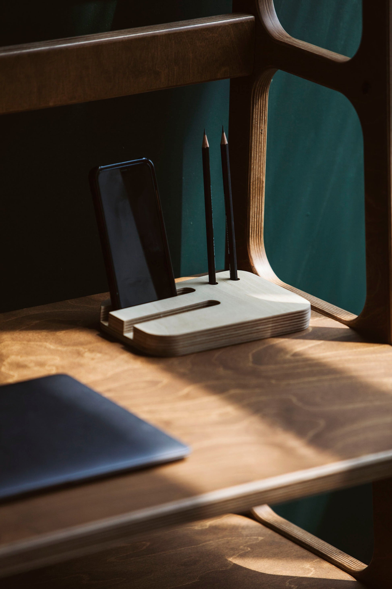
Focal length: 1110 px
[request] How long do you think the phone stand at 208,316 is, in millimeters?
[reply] Roughly 197 mm
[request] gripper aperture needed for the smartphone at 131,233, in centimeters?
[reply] Roughly 6.3 cm
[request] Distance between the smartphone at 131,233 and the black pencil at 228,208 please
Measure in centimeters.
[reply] Roughly 9.9 cm
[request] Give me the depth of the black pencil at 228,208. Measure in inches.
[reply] Roughly 43.3 in
